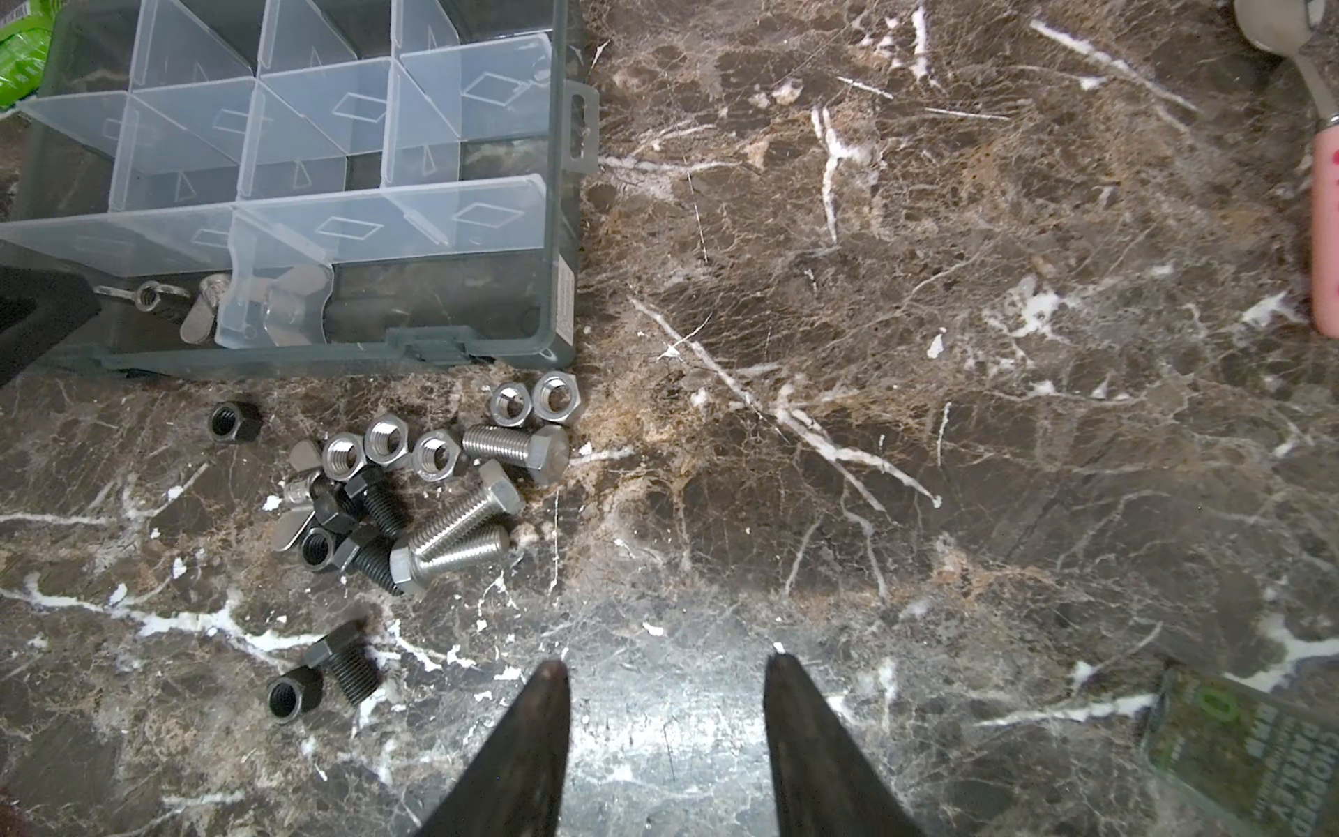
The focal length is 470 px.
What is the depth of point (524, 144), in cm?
26.5
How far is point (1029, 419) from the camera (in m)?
0.211
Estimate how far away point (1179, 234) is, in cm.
21.4
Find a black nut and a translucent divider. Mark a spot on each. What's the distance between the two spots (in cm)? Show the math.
Black nut: pixel (234, 416), depth: about 26.2 cm
Translucent divider: pixel (485, 82), depth: about 22.9 cm
Gap in the image plane: about 21.6 cm
Depth gap = 26.2 - 22.9 = 3.3 cm
Distance = sqrt(gap in the image plane^2 + depth gap^2) = sqrt(21.6^2 + 3.3^2) = 21.9 cm
